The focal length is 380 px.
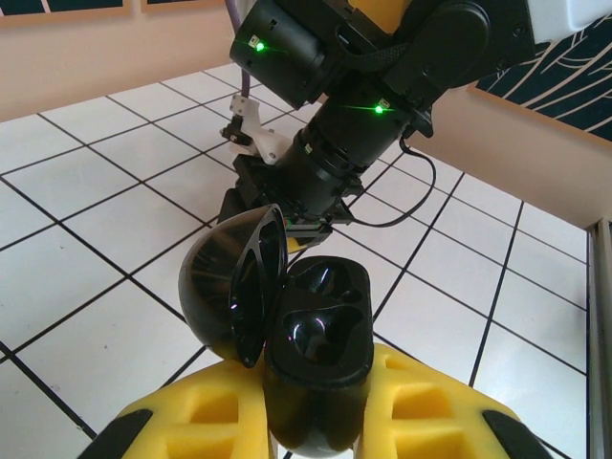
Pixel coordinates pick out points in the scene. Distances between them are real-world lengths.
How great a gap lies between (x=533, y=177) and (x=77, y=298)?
26.67 inches

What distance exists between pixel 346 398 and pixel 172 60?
721mm

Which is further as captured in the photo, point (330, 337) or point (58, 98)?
point (58, 98)

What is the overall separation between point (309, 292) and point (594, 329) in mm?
470

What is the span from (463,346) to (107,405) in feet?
1.002

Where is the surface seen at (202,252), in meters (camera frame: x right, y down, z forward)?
(-0.020, 0.004, 0.073)

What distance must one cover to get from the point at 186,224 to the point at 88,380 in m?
0.179

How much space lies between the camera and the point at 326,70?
23.6 cm

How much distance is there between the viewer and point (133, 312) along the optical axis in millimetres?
314

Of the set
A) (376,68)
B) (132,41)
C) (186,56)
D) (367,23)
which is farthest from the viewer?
(186,56)

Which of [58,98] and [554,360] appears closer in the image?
[554,360]

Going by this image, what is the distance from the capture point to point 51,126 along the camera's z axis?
1.565 ft

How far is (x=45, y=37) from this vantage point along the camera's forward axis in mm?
472

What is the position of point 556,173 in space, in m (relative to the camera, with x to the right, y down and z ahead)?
(0.415, -0.096, 0.617)

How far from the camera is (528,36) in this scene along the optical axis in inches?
7.66

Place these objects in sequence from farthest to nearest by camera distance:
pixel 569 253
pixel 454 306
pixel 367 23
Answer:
pixel 569 253, pixel 454 306, pixel 367 23

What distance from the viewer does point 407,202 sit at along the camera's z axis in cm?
52.3

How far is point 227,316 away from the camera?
0.208ft

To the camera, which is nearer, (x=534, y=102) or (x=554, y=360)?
(x=554, y=360)

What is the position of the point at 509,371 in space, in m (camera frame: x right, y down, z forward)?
(0.191, 0.130, 0.350)

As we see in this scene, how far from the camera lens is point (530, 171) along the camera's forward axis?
0.635 meters

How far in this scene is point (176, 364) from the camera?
0.289 meters
